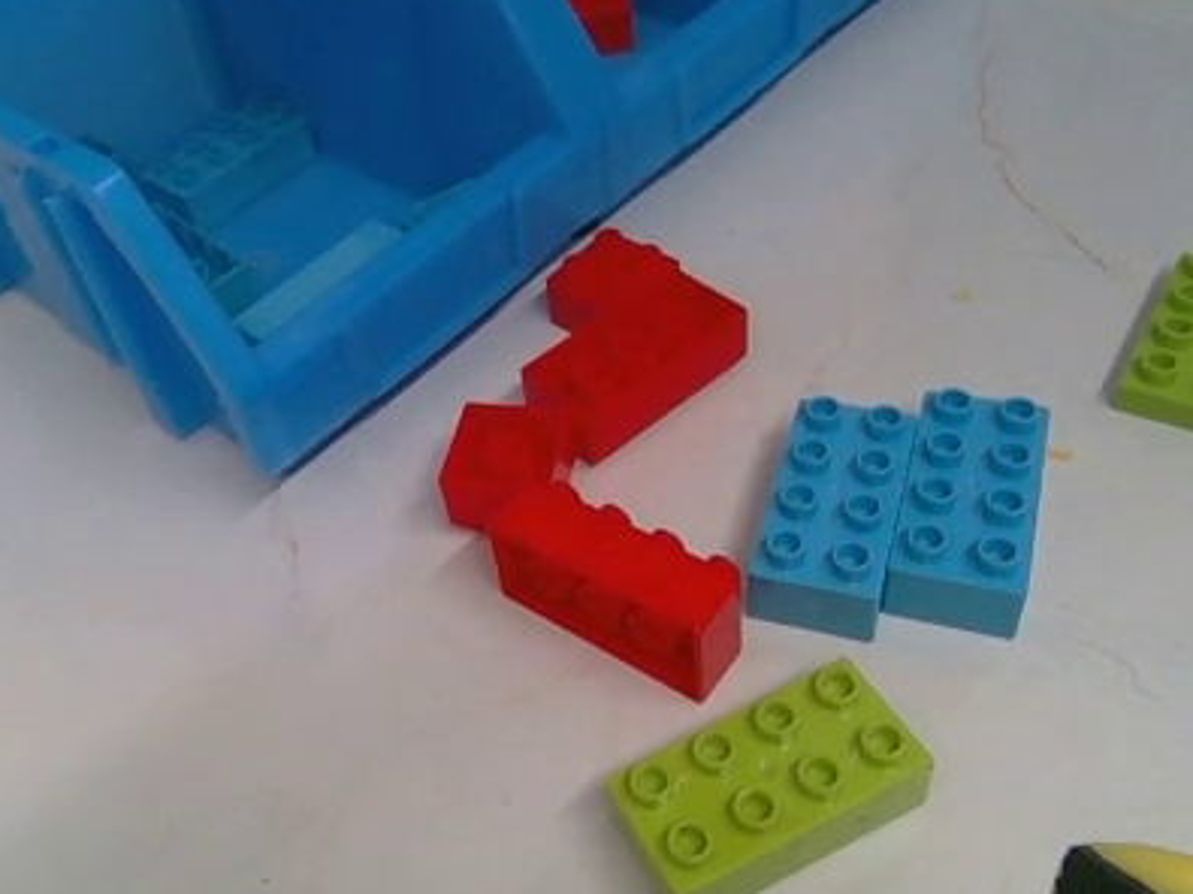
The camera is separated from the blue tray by four hundred ninety-nine millimetres.
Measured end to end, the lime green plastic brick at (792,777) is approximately sixty-three millimetres.
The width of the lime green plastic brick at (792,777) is thirty-five millimetres.
